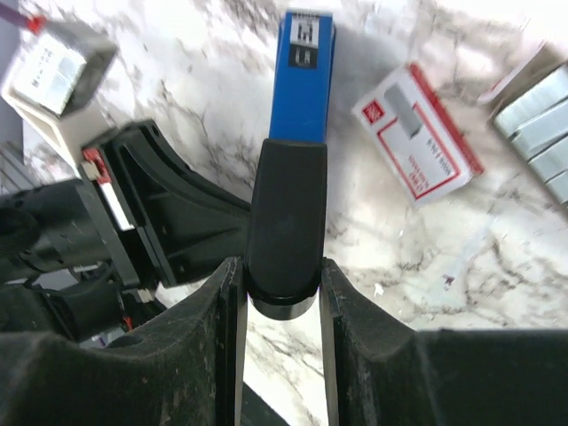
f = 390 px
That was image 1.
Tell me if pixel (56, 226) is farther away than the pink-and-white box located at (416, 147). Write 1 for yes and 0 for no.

1

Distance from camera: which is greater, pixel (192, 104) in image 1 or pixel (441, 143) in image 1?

pixel (192, 104) in image 1

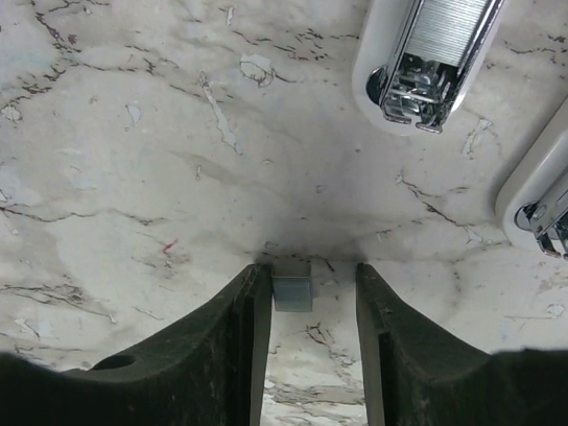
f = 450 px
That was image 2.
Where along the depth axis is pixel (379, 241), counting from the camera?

140 mm

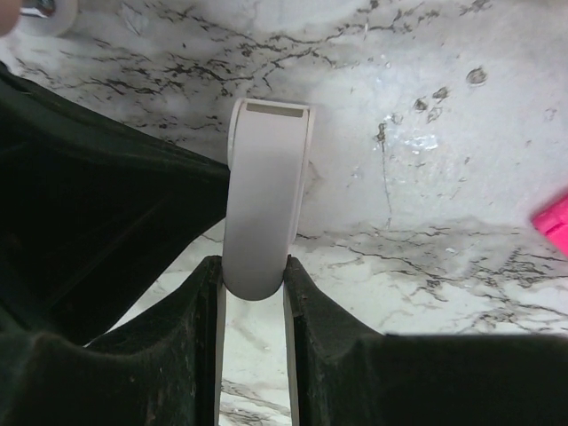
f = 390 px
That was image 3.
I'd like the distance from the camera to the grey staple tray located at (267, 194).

122 mm

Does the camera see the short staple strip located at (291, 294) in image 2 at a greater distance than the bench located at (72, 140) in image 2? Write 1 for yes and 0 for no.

1

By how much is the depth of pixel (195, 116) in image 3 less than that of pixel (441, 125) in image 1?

40 mm

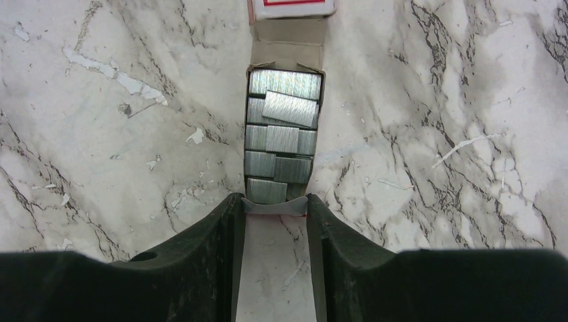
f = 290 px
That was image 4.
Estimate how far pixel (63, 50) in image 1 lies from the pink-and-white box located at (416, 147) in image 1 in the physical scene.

176 mm

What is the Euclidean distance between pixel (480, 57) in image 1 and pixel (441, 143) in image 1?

45 mm

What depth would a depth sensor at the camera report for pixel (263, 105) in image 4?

133 mm

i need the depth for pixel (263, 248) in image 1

129 mm

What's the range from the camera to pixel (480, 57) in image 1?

184 mm

